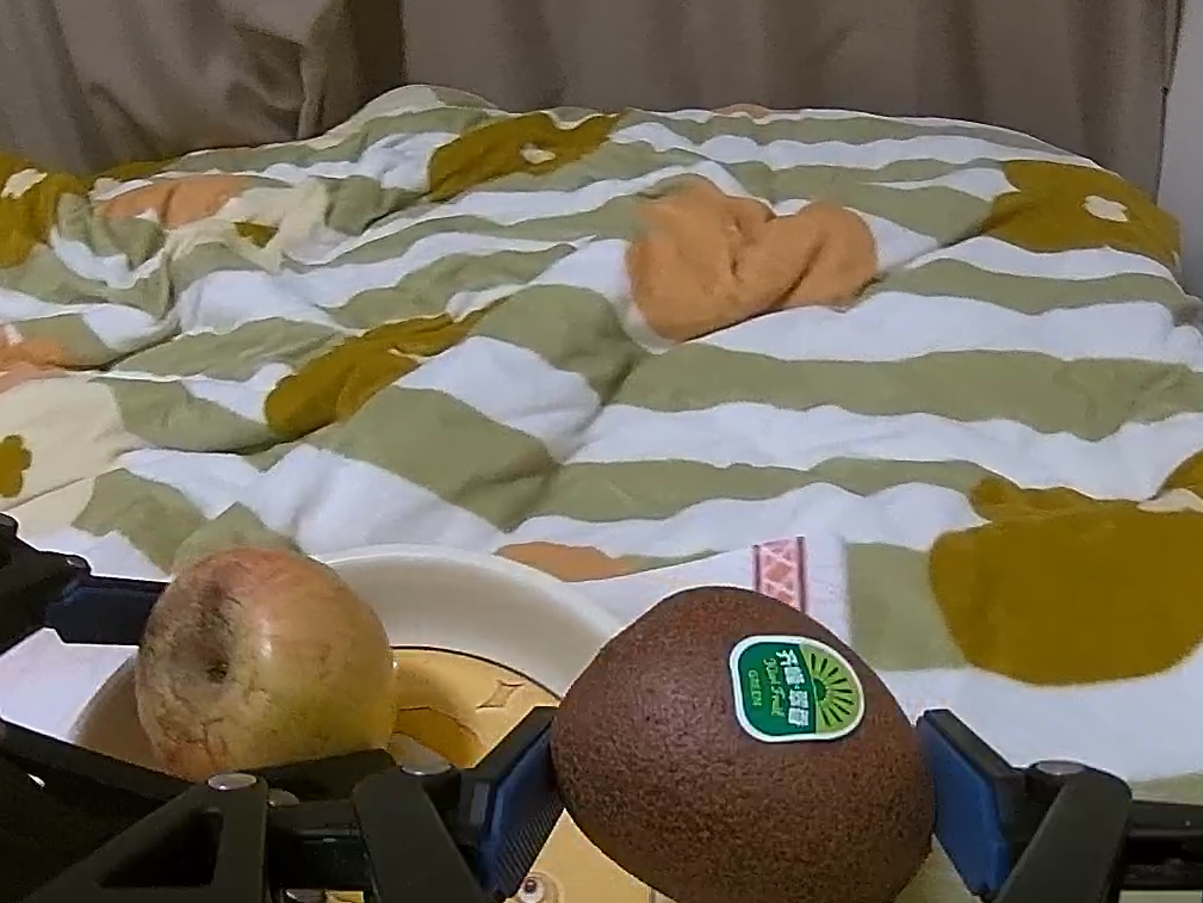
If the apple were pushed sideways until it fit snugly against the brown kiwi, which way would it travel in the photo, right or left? right
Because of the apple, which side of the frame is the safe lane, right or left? right
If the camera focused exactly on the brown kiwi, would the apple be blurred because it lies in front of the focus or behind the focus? behind the focus
